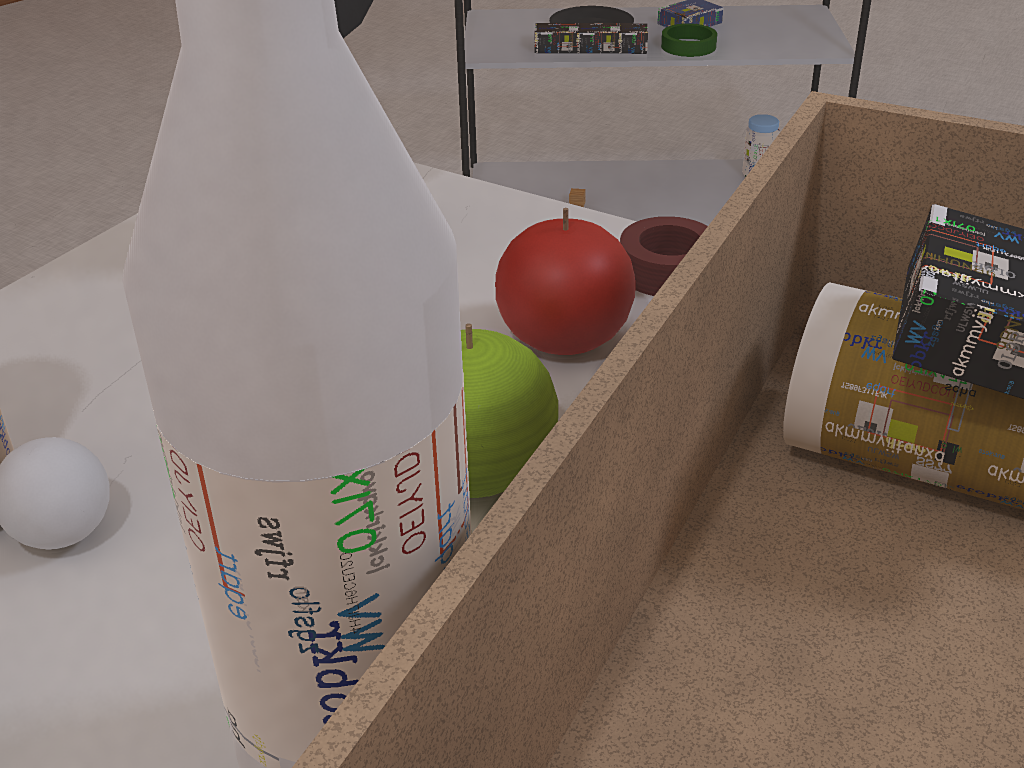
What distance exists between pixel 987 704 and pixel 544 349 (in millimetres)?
244

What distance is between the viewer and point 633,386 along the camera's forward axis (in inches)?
14.23

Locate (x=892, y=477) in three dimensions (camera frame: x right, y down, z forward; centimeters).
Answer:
(15.5, 3.8, 49.1)

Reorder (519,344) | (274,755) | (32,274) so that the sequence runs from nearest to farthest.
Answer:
(274,755), (519,344), (32,274)

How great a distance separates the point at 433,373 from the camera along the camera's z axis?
0.903ft

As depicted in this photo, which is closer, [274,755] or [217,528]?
[217,528]

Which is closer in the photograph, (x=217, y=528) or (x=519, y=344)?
(x=217, y=528)

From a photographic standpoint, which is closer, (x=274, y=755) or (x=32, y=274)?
(x=274, y=755)

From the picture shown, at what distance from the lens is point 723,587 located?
44.3cm

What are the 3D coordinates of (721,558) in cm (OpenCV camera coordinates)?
(7.9, 6.6, 45.5)

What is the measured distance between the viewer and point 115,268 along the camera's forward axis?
64.5cm

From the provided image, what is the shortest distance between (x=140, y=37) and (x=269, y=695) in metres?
3.016

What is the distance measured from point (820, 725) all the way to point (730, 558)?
0.079 meters

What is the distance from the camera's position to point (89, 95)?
2743 mm

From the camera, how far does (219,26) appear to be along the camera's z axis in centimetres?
23.2

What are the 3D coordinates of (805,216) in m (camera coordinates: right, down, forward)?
(0.129, -0.074, 0.532)

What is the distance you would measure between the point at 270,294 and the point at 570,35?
6.121 ft

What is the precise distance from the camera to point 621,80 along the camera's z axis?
2759mm

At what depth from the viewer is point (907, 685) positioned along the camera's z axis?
1.329 ft

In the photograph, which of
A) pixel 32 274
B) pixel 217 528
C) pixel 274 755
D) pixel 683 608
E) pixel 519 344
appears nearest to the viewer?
pixel 217 528

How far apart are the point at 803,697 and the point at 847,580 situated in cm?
6.0

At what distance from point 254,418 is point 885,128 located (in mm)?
342

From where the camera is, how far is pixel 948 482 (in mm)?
462
